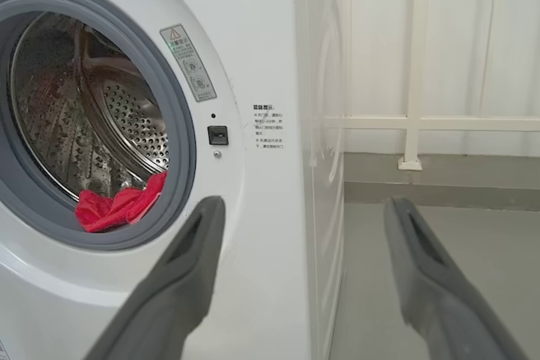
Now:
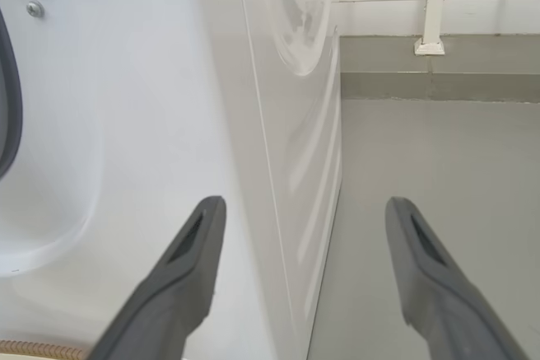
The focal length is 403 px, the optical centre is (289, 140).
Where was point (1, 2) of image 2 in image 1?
[198, 149]
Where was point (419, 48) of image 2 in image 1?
[401, 164]
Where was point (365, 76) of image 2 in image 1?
[360, 185]
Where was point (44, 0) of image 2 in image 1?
[223, 151]
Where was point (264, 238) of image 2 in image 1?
[311, 276]
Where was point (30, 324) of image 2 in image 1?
hidden
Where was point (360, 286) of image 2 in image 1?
[361, 344]
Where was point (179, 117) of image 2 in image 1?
[282, 205]
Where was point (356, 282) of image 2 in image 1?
[358, 342]
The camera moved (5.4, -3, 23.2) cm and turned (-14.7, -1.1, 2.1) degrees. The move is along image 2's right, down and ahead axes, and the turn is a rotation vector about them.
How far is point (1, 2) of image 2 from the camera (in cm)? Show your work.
Same point in image 1: (198, 149)
Lens distortion: too large to triangulate
Depth by eye ≈ 20.1 cm
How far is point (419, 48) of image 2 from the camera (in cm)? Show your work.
Same point in image 1: (401, 164)
Lens distortion: small
Corrected for the turn = (401, 164) rotated by (14.7, 1.1, -2.1) degrees = (411, 55)
Parallax in x = 411 - 419 = -8 px, too small to triangulate
Depth by eye ≈ 96.7 cm
